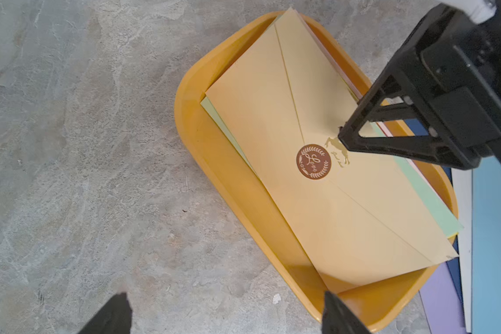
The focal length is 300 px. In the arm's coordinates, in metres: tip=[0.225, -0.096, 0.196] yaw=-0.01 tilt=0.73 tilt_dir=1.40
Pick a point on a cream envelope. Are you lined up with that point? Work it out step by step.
Cream envelope: at (363, 225)
Going straight down, the gripper lands at: (199, 246)
Offset right in the picture ≈ 0.142 m
Offset up in the picture ≈ 0.017 m
Picture right, in the arm's axes = (cos(yaw), sin(yaw)) = (cos(-0.01), sin(-0.01)) = (1.000, -0.010)
Picture up, in the arm's axes = (-sin(yaw), cos(yaw)) = (0.010, 1.000)
Move = offset right × picture right + offset up × picture up = 0.142 × (1.000, -0.010) + 0.017 × (0.010, 1.000) = (0.142, 0.016) m
Goal = tip + move = (0.225, -0.096) + (0.142, 0.016) = (0.367, -0.080) m
Length of the move = √(0.142² + 0.016²) = 0.143 m
Lined up (within 0.02 m)? 0.143 ≥ 0.02, so no
